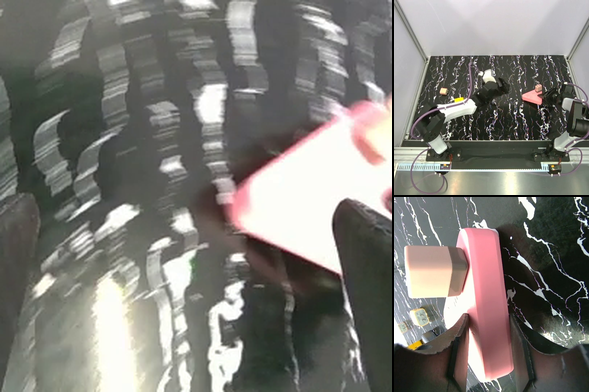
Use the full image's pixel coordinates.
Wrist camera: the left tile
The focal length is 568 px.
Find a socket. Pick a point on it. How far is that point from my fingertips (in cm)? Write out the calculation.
Where the fingertips would meet: pixel (186, 218), depth ≈ 14.9 cm
Socket: pixel (321, 191), depth ≈ 35.4 cm
Forward = object depth - fingertip depth = 35.4 - 14.9 = 20.5 cm
Right of the fingertips ≈ 8.2 cm
Down from the fingertips ≈ 1.0 cm
Total distance = sqrt(forward^2 + right^2 + down^2) = sqrt(20.5^2 + 8.2^2 + 1.0^2) = 22.1 cm
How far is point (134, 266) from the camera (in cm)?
31.1
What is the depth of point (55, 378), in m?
0.273
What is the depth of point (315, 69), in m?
0.438
